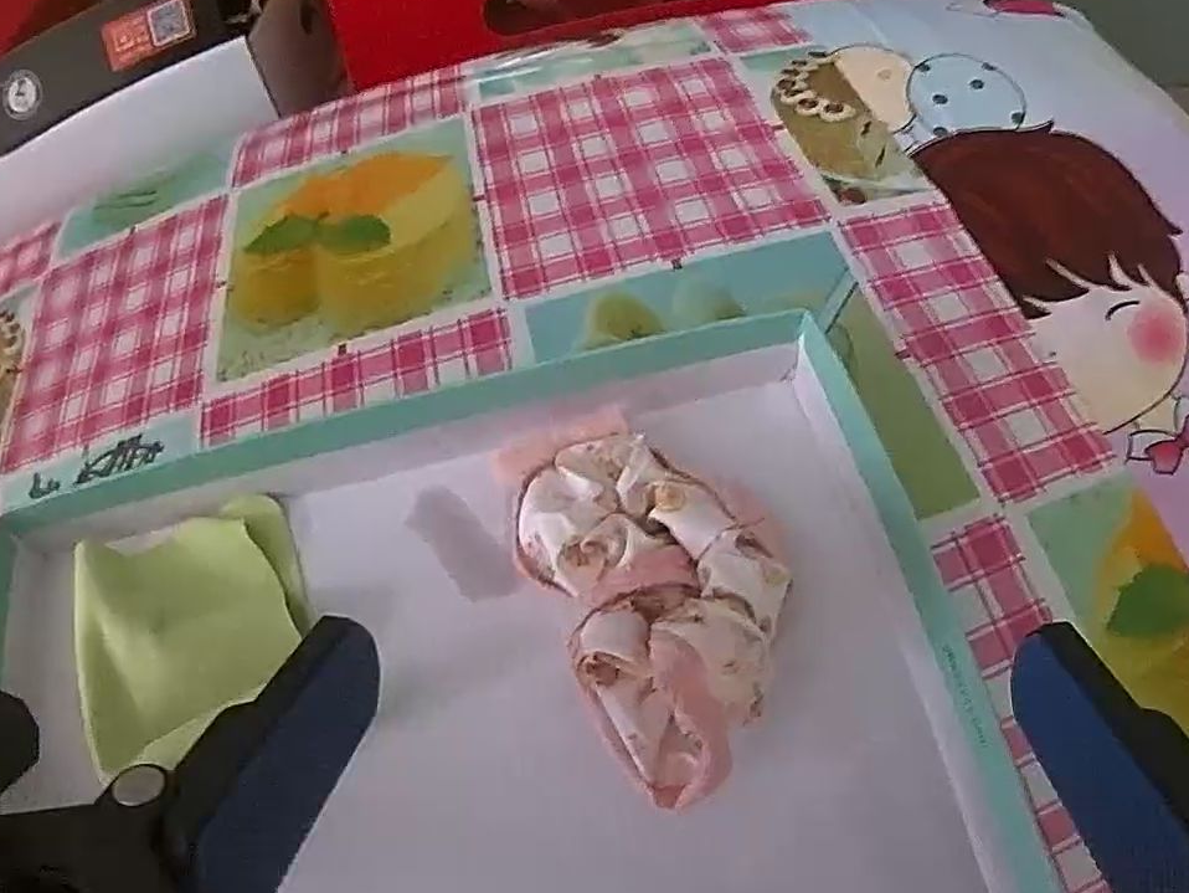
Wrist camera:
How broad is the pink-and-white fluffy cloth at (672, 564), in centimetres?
about 5.6cm
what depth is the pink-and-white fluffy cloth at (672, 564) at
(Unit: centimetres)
about 18.1cm
